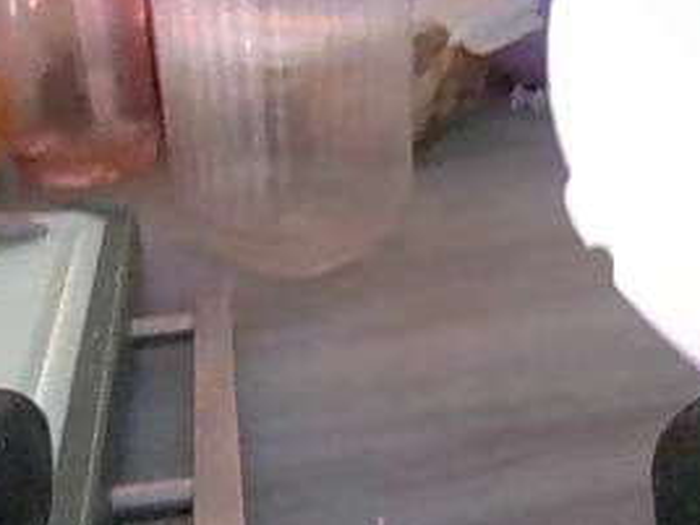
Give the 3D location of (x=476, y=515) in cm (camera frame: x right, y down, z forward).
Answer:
(2.8, 5.7, 23.6)

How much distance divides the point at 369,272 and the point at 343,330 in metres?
0.04

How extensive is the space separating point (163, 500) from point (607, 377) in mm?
129

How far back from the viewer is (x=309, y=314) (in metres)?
0.34

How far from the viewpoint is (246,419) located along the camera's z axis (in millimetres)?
279

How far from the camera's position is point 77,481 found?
222 millimetres

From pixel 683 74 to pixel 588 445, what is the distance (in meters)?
0.12

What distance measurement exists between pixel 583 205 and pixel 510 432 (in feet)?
0.30

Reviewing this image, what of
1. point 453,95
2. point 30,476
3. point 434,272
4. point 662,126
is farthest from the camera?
point 453,95

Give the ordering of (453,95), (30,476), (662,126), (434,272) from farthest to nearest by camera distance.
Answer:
(453,95)
(434,272)
(662,126)
(30,476)

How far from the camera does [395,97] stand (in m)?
0.38

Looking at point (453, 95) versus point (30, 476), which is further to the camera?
point (453, 95)

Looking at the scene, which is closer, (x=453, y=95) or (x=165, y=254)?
(x=165, y=254)

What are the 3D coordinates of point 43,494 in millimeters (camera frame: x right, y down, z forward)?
(-29, 22, 97)

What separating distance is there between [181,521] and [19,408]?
0.483 ft

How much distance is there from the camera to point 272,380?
0.30 meters

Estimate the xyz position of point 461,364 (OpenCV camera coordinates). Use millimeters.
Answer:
(31, 29, 304)

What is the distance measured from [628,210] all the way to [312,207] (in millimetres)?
195

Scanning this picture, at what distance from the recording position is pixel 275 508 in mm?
241

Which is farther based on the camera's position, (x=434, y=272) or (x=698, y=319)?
(x=434, y=272)

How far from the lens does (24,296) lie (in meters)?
0.32

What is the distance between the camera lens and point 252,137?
353 millimetres

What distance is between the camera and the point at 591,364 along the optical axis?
299 millimetres
